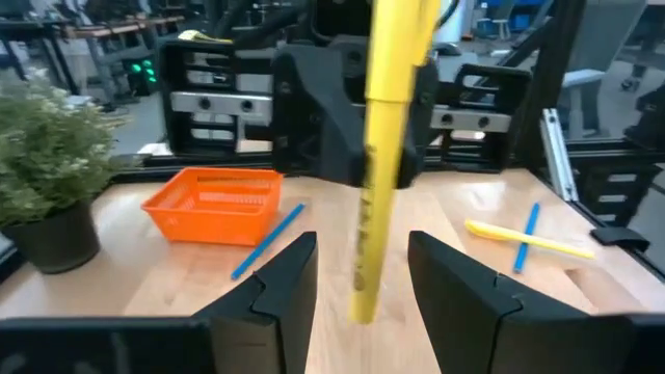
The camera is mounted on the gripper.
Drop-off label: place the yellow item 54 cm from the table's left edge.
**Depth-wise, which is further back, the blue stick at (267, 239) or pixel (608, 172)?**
pixel (608, 172)

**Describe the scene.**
A wooden tabletop holds an orange basket, a potted plant, two blue sticks and a yellow utensil-like object. A long yellow object hangs close to the camera between black gripper fingers. Black frames and robotic equipment stand behind the table, with a workshop-like room beyond.

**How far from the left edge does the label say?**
54 cm

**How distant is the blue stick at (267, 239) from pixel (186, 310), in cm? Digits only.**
12.8

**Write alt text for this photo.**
A gripper's view of a wooden table with an orange basket, a plant, blue sticks and yellow objects.

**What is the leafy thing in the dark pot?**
A potted plant

